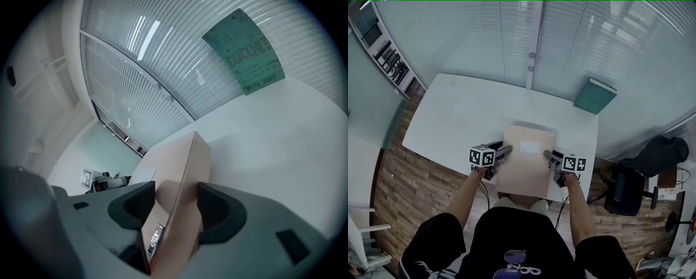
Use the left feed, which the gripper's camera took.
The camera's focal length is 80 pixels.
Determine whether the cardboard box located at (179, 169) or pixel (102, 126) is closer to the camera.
cardboard box located at (179, 169)

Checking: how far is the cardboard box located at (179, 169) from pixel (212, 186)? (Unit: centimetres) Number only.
4.9

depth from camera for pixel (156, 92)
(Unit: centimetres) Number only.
46.3

